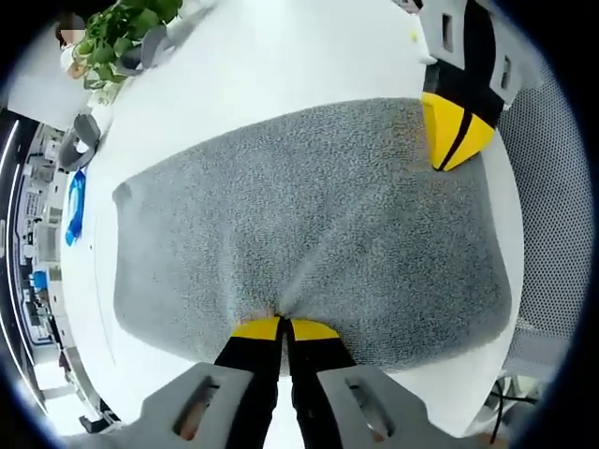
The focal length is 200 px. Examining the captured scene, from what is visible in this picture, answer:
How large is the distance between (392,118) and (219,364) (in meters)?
0.173

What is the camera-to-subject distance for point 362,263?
109 mm

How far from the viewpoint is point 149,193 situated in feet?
0.556

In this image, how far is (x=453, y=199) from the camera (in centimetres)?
9.8

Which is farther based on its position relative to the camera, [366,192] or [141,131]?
[141,131]

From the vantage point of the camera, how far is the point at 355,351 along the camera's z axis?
0.330 feet

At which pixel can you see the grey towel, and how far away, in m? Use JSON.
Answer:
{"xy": [308, 224], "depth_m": 0.120}

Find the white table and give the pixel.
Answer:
[281, 56]

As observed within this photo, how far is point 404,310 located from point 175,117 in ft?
0.931

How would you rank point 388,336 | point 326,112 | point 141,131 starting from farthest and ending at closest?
1. point 141,131
2. point 326,112
3. point 388,336

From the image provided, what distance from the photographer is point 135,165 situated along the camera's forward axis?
0.623 feet

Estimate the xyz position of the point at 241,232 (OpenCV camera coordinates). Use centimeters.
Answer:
(-3.5, 0.3, 13.2)

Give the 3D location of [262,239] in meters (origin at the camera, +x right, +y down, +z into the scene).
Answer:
(-0.019, 0.008, 0.127)

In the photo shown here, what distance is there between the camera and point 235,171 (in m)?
0.140

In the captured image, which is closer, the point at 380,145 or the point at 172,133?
the point at 380,145

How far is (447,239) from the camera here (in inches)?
3.80

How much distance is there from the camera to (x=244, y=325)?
92 millimetres

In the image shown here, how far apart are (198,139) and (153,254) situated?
119mm

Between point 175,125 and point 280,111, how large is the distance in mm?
129
